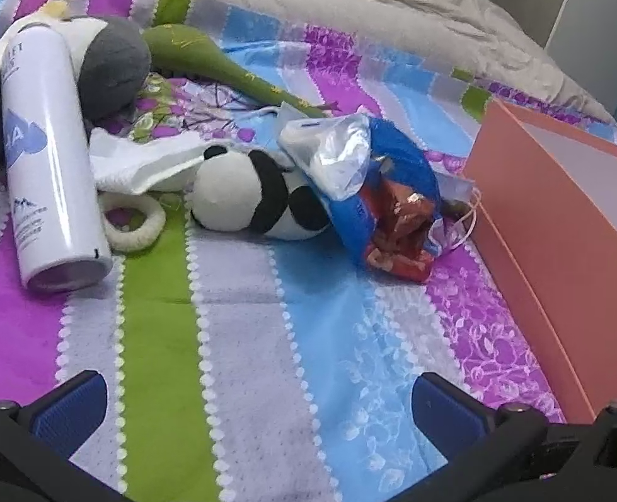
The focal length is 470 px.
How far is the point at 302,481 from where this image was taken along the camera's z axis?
0.724 feet

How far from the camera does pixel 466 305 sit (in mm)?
346

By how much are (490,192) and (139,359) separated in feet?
1.166

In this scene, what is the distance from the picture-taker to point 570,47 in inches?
70.34

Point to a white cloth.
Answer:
[149,158]

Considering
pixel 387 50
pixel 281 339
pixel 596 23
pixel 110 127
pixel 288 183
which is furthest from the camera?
pixel 596 23

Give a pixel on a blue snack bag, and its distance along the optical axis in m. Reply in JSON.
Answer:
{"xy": [380, 199], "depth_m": 0.336}

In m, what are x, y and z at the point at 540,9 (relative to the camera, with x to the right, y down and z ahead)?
(1.090, -1.101, 1.769)

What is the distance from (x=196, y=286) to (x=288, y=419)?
110 mm

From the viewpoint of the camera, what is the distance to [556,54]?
180.5cm

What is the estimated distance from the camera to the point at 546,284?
334 mm

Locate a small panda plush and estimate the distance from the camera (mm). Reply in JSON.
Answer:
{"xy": [254, 192], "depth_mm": 336}

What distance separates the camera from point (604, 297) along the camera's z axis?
26.6 centimetres

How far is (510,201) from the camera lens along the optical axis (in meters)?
0.400

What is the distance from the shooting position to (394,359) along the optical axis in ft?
0.977

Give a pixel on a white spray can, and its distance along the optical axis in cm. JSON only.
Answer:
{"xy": [50, 154], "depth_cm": 26.3}

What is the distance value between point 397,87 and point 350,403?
0.527 metres

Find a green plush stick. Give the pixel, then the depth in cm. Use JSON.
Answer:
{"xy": [224, 62], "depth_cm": 53.4}

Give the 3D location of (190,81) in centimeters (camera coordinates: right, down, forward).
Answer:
(-14.1, -20.8, 53.7)

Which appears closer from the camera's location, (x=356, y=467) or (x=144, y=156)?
(x=356, y=467)

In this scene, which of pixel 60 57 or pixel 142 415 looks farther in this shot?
pixel 60 57

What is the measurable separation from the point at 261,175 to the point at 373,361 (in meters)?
0.153

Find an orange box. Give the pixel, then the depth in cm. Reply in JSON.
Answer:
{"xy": [576, 262], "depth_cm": 30.0}
